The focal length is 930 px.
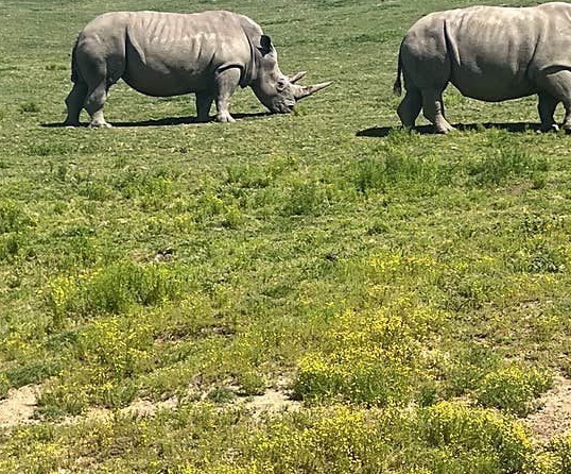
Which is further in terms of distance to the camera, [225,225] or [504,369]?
[225,225]

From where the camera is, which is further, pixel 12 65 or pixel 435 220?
pixel 12 65

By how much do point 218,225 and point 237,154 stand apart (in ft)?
15.6

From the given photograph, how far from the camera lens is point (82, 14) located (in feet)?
169

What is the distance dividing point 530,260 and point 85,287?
16.2 ft

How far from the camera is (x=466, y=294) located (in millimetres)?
9704

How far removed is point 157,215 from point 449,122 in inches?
361

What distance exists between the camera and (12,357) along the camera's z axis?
9105 millimetres

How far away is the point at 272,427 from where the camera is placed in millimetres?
7203

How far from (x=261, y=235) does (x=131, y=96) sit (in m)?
16.8

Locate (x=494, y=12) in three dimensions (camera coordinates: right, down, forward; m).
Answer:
(4.04, -4.35, 17.71)

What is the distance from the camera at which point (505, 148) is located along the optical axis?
53.9 feet

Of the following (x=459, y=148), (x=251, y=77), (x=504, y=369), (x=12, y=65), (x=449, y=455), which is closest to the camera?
(x=449, y=455)

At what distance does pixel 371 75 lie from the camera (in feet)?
95.3

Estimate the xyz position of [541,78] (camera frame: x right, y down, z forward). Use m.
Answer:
(4.85, -3.00, 17.30)

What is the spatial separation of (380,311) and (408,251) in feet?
6.68

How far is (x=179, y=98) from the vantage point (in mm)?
28253

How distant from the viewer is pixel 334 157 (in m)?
16.7

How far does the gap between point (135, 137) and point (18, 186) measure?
5.01m

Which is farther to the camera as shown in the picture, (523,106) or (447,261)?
(523,106)

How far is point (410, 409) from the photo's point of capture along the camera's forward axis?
7430mm

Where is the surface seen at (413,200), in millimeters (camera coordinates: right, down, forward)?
(1843, -526, 13391)

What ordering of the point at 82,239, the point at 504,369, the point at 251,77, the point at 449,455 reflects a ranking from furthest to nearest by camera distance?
the point at 251,77 > the point at 82,239 > the point at 504,369 > the point at 449,455
